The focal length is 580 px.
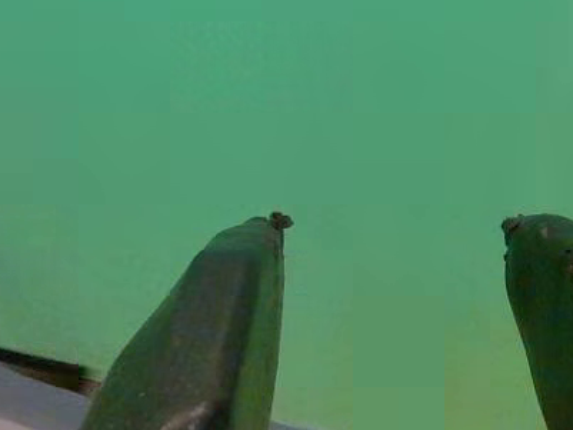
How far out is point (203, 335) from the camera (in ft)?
0.222

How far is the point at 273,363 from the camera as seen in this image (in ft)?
0.286

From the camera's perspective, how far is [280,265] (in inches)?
3.63

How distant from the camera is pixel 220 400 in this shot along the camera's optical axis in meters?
0.062

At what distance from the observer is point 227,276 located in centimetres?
7.5

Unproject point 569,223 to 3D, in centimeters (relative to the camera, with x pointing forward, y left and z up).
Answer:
(8.1, -4.2, -0.1)

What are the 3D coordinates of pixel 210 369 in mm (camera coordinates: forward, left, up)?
(64, 8, -16)

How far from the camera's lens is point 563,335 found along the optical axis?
0.240 feet

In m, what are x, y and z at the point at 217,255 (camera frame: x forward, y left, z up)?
(0.080, 0.009, -0.005)

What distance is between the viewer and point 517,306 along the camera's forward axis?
0.093 metres

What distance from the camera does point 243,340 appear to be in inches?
2.67

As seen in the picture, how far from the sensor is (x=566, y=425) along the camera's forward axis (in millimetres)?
75
